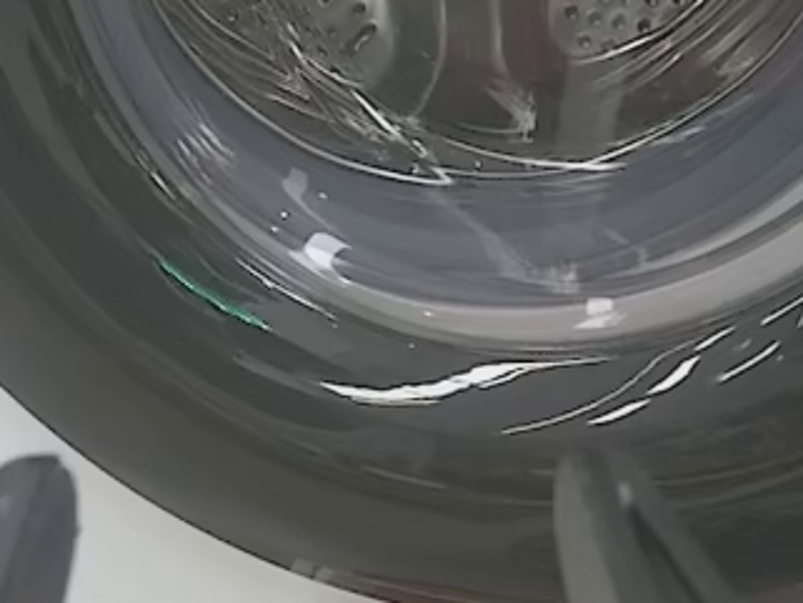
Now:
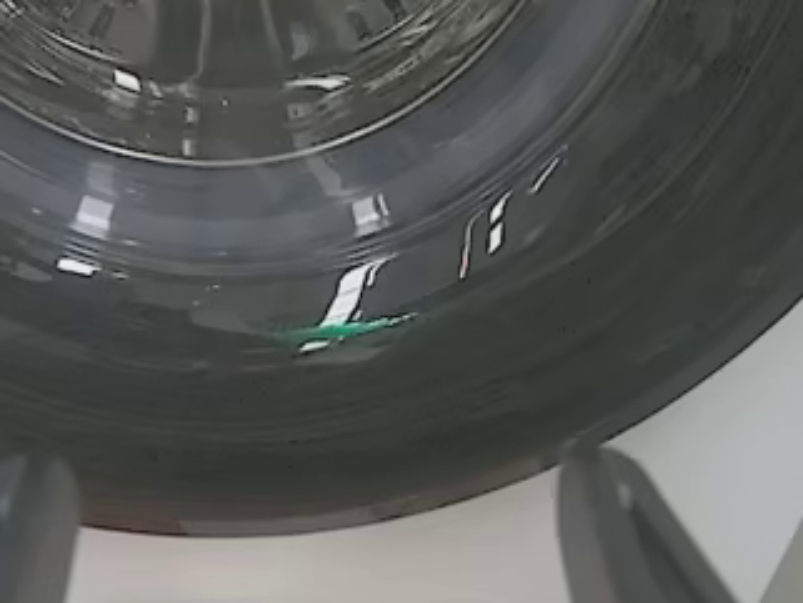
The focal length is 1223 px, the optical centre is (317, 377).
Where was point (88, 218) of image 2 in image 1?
[331, 240]
